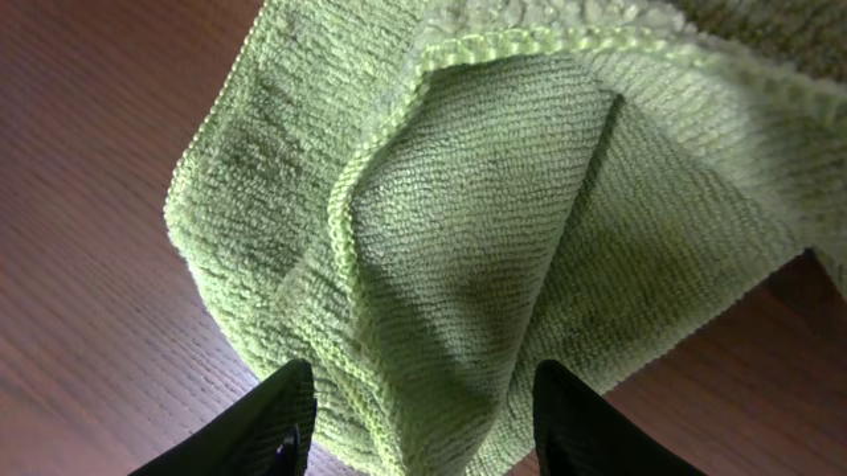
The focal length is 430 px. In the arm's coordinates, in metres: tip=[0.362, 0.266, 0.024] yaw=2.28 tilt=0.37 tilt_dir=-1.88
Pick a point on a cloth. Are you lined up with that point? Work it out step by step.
Cloth: pixel (498, 183)
Where the gripper would land: (420, 389)
Gap right in the image ≈ 0.016 m
Gap up in the image ≈ 0.046 m
Image right, in the arm's axes = (cos(yaw), sin(yaw)) = (cos(2.28), sin(2.28)) = (-0.651, 0.759)
Image up, in the arm's axes = (-sin(yaw), cos(yaw)) = (-0.759, -0.651)
Move = gap right * image right + gap up * image up = 0.016 * (-0.651, 0.759) + 0.046 * (-0.759, -0.651) = (-0.045, -0.018) m
Target = tip + move = (0.362, 0.266) + (-0.045, -0.018) = (0.317, 0.248) m
Distance to move = sqrt((-0.045)^2 + (-0.018)^2) = 0.048 m
Lined up (within 0.02 m)? 0.048 >= 0.02, so no
